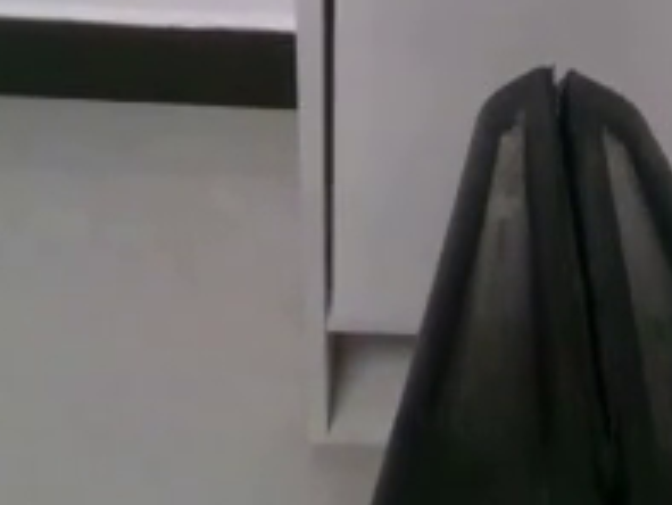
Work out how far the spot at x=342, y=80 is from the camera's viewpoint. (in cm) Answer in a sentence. The spot at x=342, y=80 has a depth from the camera of 39.5 cm.
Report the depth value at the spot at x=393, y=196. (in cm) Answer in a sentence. Looking through the camera, the spot at x=393, y=196 is about 44.7 cm away.
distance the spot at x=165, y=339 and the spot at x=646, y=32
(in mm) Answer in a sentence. The actual distance between the spot at x=165, y=339 and the spot at x=646, y=32 is close to 399 mm.
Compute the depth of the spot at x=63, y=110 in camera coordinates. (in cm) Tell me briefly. The depth of the spot at x=63, y=110 is 76.5 cm.
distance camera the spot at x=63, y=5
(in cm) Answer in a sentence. The range from the camera to the spot at x=63, y=5 is 72.5 cm.
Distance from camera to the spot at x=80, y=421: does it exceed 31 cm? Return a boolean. True
